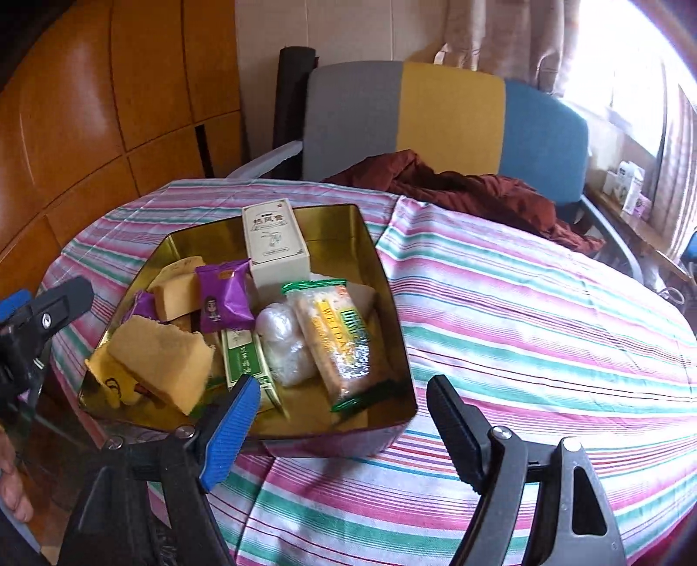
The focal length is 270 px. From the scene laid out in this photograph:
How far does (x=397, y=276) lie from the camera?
318 mm

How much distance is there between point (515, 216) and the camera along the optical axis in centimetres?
44.5

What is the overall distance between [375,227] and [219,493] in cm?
37.3

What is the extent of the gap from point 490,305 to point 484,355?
0.240ft

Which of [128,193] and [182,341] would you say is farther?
[128,193]

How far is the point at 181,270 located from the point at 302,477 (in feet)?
0.85

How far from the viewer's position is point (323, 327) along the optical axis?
0.20 m

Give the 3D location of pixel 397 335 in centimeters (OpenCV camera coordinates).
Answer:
(3.9, 2.2, 18.9)

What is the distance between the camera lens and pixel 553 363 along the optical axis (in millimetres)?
216

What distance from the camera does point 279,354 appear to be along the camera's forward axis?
195 mm

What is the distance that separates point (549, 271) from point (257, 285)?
1.330 ft

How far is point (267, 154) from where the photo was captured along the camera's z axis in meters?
0.81

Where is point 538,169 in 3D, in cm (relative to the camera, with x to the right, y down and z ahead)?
(69.1, -47.5, 66.5)

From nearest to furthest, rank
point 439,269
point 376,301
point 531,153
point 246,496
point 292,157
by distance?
point 246,496, point 376,301, point 439,269, point 531,153, point 292,157

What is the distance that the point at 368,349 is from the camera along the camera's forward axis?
19.9 centimetres

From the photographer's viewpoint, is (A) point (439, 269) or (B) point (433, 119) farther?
(B) point (433, 119)

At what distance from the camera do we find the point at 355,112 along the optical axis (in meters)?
0.80
